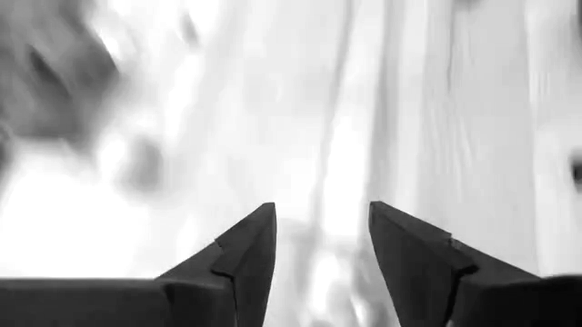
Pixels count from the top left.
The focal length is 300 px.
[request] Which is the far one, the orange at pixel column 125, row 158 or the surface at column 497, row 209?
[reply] The orange at pixel column 125, row 158
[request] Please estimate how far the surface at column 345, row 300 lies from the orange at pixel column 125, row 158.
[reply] 0.272 m
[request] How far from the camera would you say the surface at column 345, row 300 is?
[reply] 0.255 m
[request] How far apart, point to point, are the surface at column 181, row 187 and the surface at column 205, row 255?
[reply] 0.299 m
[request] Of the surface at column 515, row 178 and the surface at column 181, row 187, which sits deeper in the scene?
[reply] The surface at column 181, row 187
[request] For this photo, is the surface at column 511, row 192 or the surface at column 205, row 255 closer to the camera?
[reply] The surface at column 205, row 255
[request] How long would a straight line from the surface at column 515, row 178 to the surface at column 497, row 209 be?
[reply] 0.032 m
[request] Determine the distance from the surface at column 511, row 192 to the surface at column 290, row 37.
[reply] 0.293 m
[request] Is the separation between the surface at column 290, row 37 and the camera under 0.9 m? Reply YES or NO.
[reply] YES
